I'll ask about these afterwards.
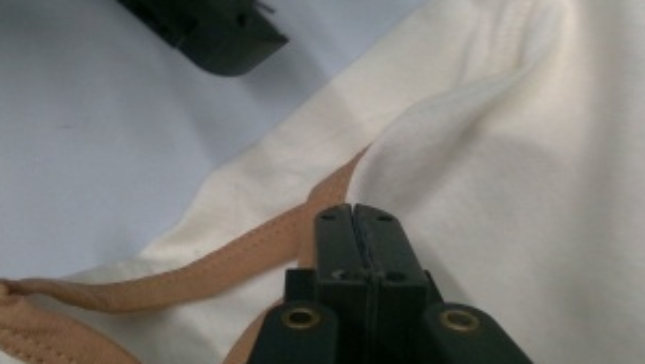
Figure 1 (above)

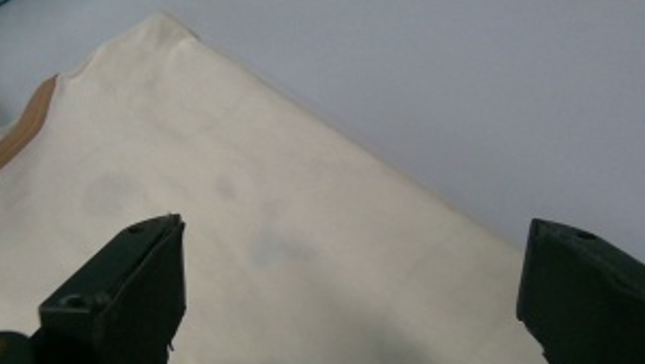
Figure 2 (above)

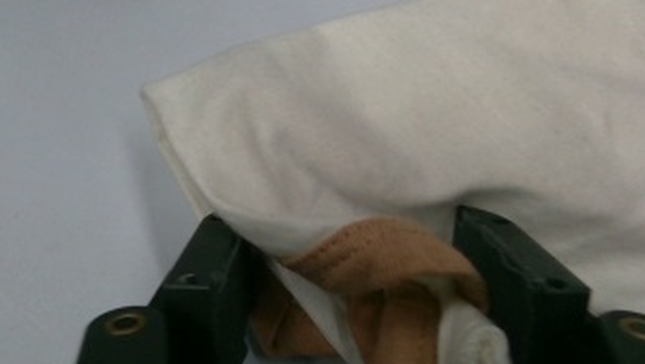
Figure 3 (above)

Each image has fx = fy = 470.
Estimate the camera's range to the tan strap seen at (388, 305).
Around 7.9 cm.

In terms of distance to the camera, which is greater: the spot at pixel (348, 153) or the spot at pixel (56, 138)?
The spot at pixel (56, 138) is further.

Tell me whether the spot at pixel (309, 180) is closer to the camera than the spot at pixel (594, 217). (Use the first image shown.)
No

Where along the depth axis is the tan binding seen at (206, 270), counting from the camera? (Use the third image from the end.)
Estimated at 10.1 cm.

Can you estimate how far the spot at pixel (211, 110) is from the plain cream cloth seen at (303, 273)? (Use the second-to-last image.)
Approximately 9.7 cm.

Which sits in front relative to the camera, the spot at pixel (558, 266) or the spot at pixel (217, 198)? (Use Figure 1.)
The spot at pixel (558, 266), by the look of it.

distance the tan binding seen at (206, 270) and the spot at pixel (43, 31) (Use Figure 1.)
It comes to 14.1 cm.

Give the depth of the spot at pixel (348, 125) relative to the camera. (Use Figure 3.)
Approximately 10.2 cm.

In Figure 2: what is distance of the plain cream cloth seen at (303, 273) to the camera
The camera is 16.7 cm from the plain cream cloth seen at (303, 273).

